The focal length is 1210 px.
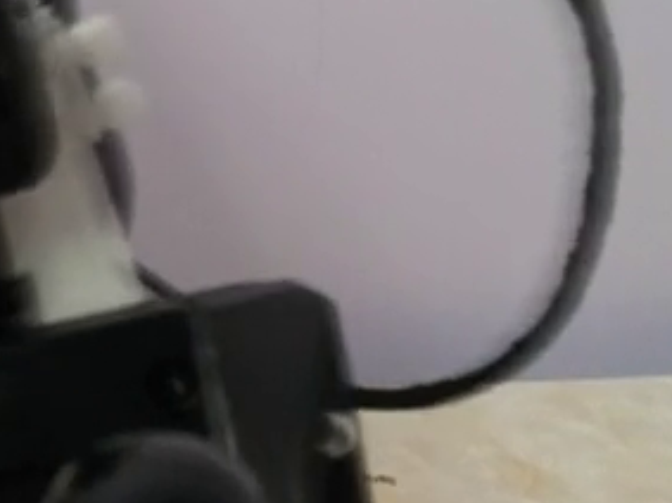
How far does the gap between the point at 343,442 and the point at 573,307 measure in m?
0.61

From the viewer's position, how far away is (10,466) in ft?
0.60

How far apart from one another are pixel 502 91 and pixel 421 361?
0.611 ft

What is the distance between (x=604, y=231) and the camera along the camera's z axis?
755 millimetres

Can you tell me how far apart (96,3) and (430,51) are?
0.622 ft

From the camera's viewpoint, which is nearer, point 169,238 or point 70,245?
point 70,245

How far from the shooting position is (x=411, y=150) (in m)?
0.71

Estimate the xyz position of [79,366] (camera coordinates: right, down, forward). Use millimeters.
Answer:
(-39, 18, 181)

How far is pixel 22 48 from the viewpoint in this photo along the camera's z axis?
18.0 cm

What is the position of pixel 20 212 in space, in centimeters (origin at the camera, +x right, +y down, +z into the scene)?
(-6.8, -0.8, 25.5)

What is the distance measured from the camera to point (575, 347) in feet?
2.60

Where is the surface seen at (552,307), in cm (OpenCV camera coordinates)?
(13.8, 3.6, 77.6)

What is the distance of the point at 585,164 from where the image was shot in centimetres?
73.1

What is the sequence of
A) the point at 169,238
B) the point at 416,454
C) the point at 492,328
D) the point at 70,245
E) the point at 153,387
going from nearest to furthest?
1. the point at 153,387
2. the point at 70,245
3. the point at 416,454
4. the point at 169,238
5. the point at 492,328

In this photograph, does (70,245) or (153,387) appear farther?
(70,245)

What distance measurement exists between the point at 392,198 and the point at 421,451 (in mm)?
153

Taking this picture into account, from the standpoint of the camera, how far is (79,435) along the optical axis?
0.18 meters

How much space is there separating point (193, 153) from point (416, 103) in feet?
0.43

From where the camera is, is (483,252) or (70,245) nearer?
(70,245)

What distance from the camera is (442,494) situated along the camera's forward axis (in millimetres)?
636

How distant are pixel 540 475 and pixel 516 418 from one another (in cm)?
5.2

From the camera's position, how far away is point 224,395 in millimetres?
169

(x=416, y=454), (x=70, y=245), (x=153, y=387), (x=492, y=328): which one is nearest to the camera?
(x=153, y=387)
